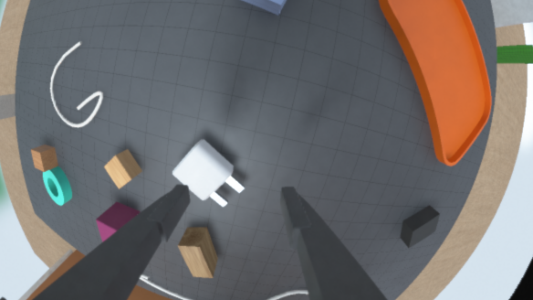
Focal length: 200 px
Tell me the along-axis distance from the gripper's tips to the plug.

48mm.

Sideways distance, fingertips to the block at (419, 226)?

Right by 214mm.

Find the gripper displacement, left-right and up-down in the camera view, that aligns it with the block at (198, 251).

Left by 40mm, down by 89mm.

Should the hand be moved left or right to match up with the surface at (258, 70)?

Right.

